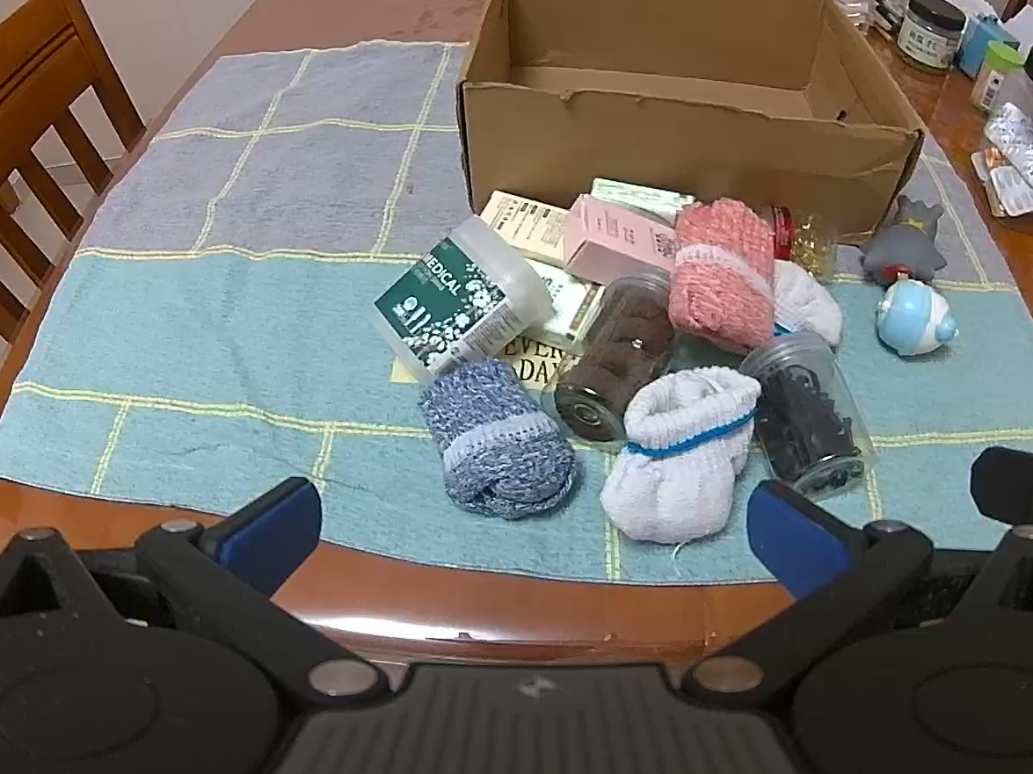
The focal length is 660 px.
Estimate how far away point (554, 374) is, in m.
0.357
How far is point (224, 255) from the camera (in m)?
0.421
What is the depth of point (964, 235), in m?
0.441
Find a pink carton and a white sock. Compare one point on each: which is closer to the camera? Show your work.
Pink carton: at (609, 241), depth ~ 35.6 cm
White sock: at (658, 494), depth ~ 27.9 cm
Depths: 27.9 < 35.6
Closer: white sock
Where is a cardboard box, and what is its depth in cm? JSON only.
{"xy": [707, 85], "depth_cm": 55.4}
